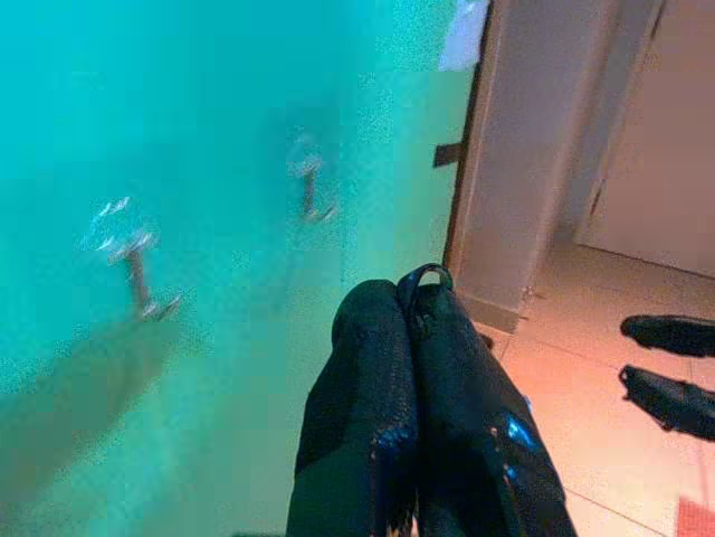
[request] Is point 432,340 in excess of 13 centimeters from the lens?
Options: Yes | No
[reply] No
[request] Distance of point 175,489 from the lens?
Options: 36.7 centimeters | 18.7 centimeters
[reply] 18.7 centimeters
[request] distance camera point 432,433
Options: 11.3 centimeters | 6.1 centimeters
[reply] 6.1 centimeters
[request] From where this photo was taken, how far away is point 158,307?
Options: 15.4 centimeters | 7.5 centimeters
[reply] 15.4 centimeters
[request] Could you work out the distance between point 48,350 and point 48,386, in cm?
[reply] 1.1 centimeters
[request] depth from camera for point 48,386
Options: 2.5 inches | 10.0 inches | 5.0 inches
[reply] 5.0 inches
